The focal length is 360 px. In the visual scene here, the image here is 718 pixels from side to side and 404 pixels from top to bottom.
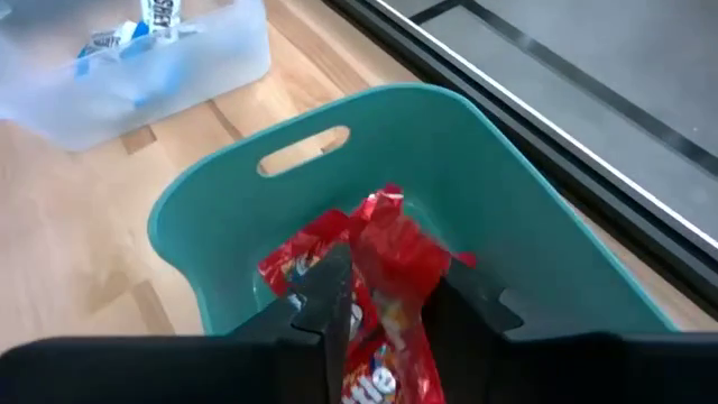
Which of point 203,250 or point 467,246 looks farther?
point 467,246

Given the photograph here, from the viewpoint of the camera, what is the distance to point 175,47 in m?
0.237

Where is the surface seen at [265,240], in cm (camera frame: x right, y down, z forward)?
(-5.1, 2.2, 20.1)

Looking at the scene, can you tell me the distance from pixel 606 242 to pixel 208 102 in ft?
0.938

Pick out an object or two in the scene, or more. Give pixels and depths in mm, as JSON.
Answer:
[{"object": "teal bin", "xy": [527, 258], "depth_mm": 160}]

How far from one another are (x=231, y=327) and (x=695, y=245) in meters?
0.233

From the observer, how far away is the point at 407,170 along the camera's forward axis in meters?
0.206

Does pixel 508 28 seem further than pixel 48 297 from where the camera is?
Yes

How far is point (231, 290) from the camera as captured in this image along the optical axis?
0.586 feet

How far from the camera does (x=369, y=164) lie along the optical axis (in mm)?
200

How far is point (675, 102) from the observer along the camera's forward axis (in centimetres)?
113.8

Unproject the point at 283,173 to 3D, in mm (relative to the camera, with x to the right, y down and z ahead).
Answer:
(-36, -13, 179)

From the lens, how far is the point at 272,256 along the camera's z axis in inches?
7.53

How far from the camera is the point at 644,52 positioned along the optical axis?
4.144 feet

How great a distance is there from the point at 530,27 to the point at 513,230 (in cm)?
148.3

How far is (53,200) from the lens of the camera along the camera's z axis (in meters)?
0.245

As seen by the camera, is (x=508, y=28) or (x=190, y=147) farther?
(x=508, y=28)

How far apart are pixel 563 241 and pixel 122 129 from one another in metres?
0.292
